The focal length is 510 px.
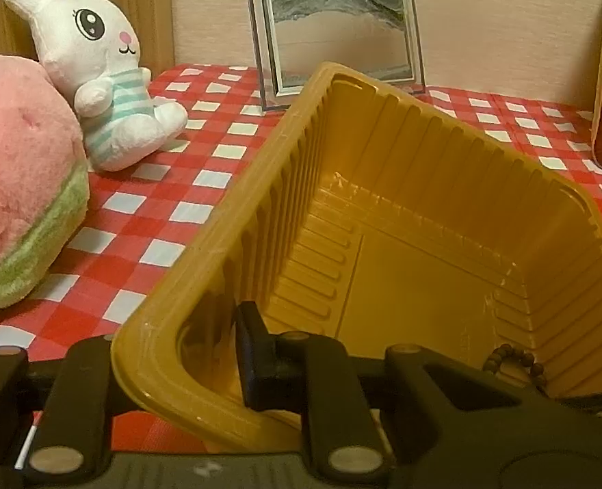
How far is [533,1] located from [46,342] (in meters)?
0.685

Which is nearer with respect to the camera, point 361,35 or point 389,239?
point 389,239

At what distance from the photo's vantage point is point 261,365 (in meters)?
0.106

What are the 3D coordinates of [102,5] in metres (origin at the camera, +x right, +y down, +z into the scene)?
(-0.161, -0.200, 0.370)

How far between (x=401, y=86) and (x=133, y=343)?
55.6 centimetres

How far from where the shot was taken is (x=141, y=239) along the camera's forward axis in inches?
13.57

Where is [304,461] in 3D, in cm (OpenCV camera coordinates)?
(0.1, 3.1, 6.7)

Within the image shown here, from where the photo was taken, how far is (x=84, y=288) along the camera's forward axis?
0.296 m

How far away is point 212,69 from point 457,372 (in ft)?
2.175

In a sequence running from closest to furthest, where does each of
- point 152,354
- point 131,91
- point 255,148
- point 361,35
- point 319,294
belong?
point 152,354
point 319,294
point 131,91
point 255,148
point 361,35

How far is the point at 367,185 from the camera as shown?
341 mm

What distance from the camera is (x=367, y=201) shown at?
0.333 metres

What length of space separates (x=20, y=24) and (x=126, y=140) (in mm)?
145

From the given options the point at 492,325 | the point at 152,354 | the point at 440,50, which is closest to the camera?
the point at 152,354

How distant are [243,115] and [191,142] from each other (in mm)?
88

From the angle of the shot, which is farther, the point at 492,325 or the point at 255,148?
the point at 255,148

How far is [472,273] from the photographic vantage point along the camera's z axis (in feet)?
1.029

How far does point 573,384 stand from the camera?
23.3cm

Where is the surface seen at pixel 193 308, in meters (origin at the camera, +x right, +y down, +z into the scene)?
(-0.027, 0.016, 0.126)

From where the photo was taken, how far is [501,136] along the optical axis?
535mm

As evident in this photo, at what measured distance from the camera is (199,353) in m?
0.138

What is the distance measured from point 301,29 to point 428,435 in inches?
20.58

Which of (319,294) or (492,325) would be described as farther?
(492,325)
